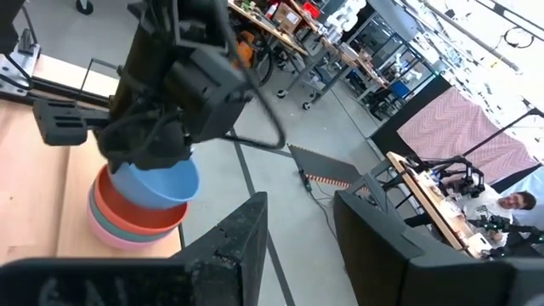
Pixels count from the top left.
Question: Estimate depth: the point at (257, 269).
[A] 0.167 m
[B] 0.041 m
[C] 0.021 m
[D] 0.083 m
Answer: [D]

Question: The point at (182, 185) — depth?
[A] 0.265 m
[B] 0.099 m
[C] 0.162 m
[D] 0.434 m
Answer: [D]

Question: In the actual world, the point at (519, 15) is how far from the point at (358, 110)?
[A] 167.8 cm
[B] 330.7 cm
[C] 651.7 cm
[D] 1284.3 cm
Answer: [B]

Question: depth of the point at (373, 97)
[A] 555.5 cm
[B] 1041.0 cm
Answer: [A]

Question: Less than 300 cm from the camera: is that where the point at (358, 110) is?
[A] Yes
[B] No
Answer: [B]

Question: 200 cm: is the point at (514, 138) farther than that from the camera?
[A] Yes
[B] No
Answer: [A]

